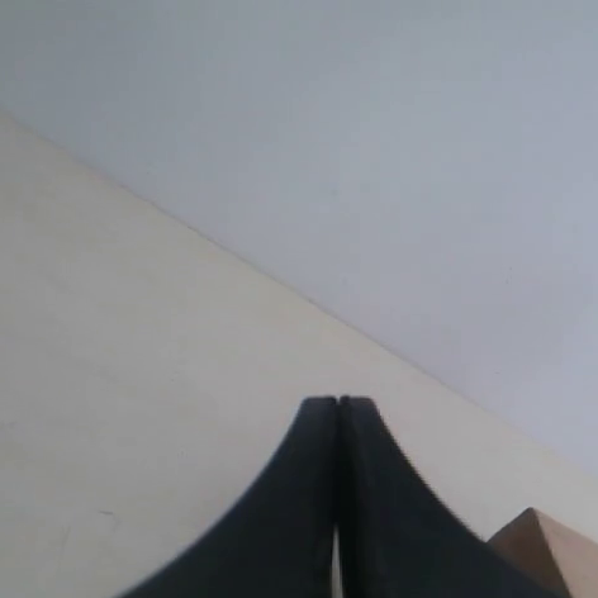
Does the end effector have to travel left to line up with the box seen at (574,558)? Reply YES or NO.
NO

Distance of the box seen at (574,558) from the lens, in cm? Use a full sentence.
The box seen at (574,558) is at a depth of 40.6 centimetres.

